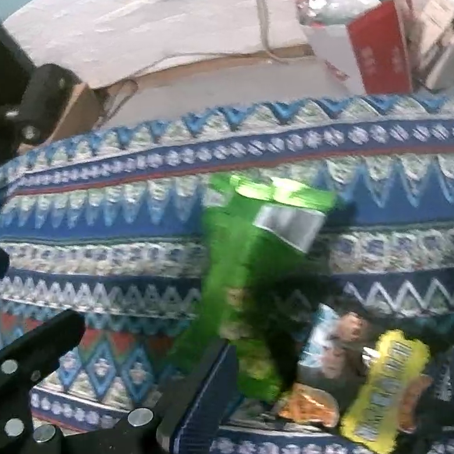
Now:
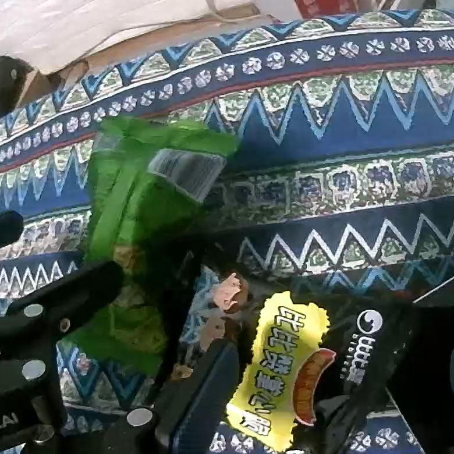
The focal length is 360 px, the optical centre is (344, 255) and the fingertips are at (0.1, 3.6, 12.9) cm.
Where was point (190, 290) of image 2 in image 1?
[306, 323]
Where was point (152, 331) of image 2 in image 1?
[257, 360]
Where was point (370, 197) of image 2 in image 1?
[452, 257]
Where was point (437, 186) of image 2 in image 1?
out of view
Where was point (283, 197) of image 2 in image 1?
[382, 251]
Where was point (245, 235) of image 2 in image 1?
[349, 281]
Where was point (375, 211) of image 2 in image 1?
out of view
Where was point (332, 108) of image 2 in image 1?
[425, 182]
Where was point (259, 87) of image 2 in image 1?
[364, 155]
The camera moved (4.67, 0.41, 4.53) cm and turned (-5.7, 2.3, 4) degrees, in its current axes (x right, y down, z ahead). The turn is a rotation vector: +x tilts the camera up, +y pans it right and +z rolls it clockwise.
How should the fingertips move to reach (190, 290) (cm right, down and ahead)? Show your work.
Same point in image 1: (306, 323)
Lens distortion: too large to triangulate
Depth ≈ 15.8 cm
Right of the camera ≈ -7.2 cm
Down from the camera ≈ 1.6 cm
From the fingertips = (right, down, depth) - fingertips = (-7.2, 1.6, 15.8) - (0.1, 3.6, 12.9) = (-7.3, -2.0, 2.9) cm
Is that point where the fingertips would close? no
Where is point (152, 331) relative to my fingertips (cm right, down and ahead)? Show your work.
Same point in image 1: (257, 360)
Lens distortion: too large to triangulate
Depth ≈ 15.0 cm
Right of the camera ≈ -9.1 cm
Down from the camera ≈ 3.6 cm
From the fingertips = (right, down, depth) - fingertips = (-9.1, 3.6, 15.0) - (0.1, 3.6, 12.9) = (-9.2, 0.0, 2.1) cm
Is that point where the fingertips would close? no
